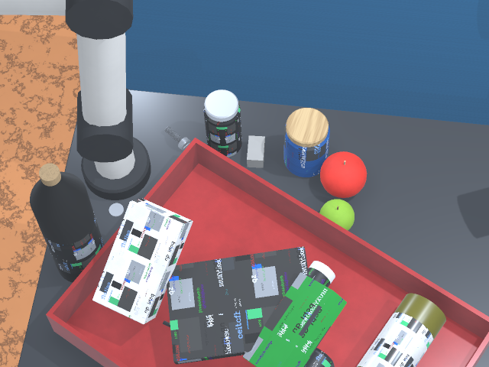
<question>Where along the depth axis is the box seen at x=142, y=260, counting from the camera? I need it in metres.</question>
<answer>1.76</answer>
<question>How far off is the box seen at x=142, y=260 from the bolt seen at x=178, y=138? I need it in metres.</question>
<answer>0.31</answer>
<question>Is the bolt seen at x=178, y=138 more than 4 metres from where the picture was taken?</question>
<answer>No</answer>
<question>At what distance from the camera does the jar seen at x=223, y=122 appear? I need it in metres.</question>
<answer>1.89</answer>
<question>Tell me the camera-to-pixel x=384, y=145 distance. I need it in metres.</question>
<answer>2.00</answer>
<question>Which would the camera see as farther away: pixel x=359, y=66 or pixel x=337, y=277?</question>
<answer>pixel x=359, y=66</answer>
